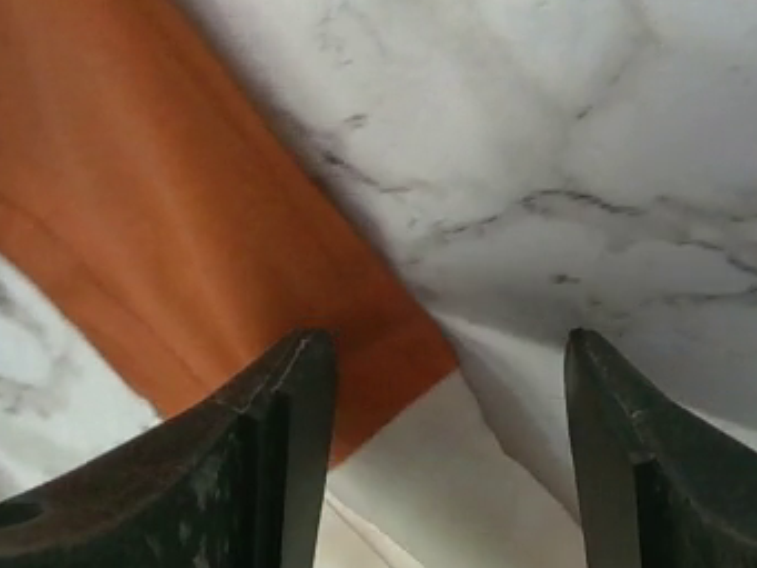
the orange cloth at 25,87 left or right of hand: left
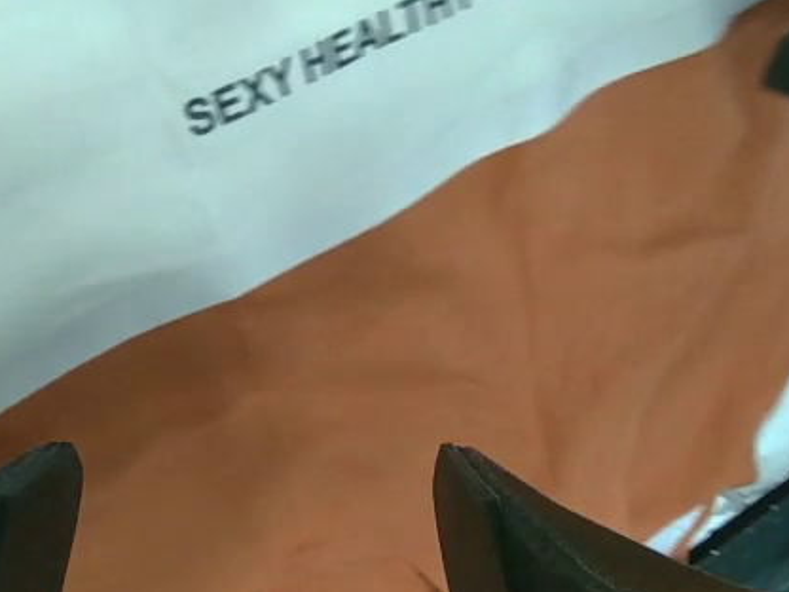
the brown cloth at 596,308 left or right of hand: right
